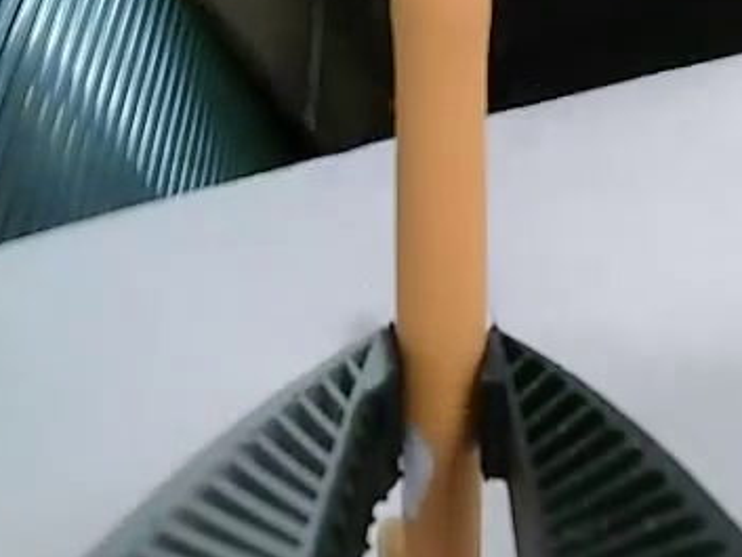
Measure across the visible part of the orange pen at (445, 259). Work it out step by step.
Physical size ≈ 1.2 cm
Opposite edges: (396, 259), (486, 260)
Size in pixels = sqrt((486 - 396)^2 + (260 - 259)^2) = 90 px
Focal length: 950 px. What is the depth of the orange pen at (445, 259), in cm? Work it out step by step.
Distance = focal length * physical size / size in pixels = 950 * 1.2 / 90 = 12.7 cm
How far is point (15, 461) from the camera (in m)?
0.567
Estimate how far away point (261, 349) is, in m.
0.551
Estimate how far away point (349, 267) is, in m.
0.565
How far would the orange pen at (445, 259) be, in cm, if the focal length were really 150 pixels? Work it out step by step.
Distance = focal length * physical size / size in pixels = 150 * 1.2 / 90 = 2.0 cm
